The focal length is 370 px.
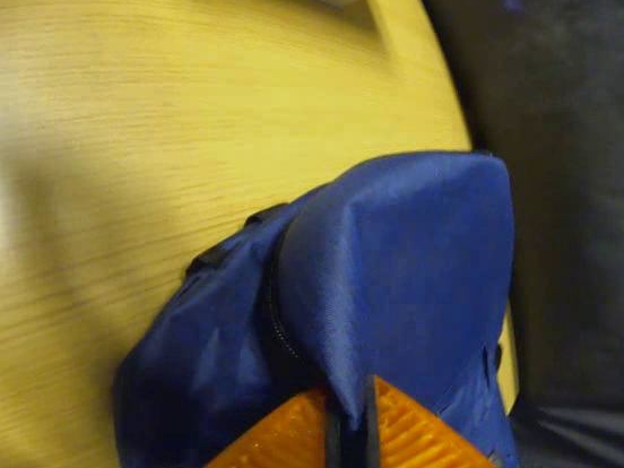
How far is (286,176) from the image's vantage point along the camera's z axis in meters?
0.20

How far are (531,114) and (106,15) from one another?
467 mm

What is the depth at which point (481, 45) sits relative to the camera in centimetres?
39.6

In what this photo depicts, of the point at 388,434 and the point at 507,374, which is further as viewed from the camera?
the point at 507,374

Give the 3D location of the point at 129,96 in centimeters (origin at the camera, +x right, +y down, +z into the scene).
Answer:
(-8.4, -6.8, 13.8)

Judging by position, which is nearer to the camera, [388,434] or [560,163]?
[388,434]

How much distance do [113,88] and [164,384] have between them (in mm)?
137

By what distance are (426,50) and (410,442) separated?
476 mm

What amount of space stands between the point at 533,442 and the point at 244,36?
0.82m

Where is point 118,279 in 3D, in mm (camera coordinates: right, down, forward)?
(-76, 20, 126)

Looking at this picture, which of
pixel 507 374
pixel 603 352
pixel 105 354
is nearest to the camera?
pixel 105 354

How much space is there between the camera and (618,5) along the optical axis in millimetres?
215

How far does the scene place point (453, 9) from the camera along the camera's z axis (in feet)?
1.31

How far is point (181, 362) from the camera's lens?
11.5cm

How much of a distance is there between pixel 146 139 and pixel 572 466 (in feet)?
2.72

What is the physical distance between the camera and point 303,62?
228 millimetres

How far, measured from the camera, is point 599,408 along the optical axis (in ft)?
1.25

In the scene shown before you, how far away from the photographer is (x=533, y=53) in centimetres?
34.0

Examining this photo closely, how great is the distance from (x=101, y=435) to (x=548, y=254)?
1.711 ft

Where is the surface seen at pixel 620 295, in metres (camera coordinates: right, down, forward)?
(0.396, 0.094, 0.339)

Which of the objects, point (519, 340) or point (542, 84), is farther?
point (519, 340)

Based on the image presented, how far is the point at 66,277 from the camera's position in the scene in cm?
11.1

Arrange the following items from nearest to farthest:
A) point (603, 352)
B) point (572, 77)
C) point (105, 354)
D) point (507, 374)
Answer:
1. point (105, 354)
2. point (572, 77)
3. point (603, 352)
4. point (507, 374)
